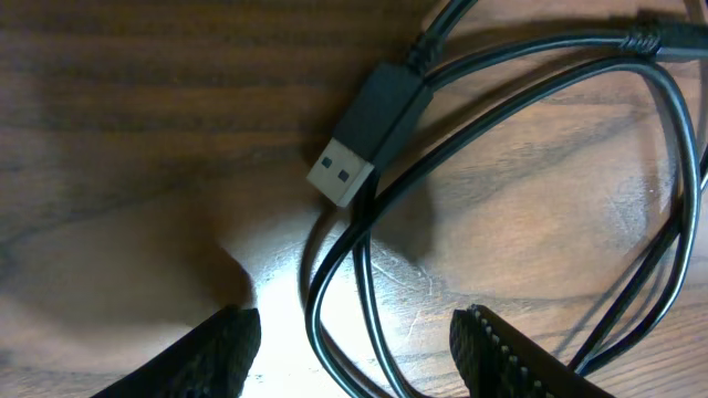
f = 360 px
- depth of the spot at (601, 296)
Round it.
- About 14cm
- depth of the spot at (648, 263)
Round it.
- About 14cm
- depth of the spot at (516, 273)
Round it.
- About 12cm
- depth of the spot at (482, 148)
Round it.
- About 10cm
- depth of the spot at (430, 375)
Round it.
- About 13cm
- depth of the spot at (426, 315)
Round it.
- About 12cm
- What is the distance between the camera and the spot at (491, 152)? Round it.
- About 10cm
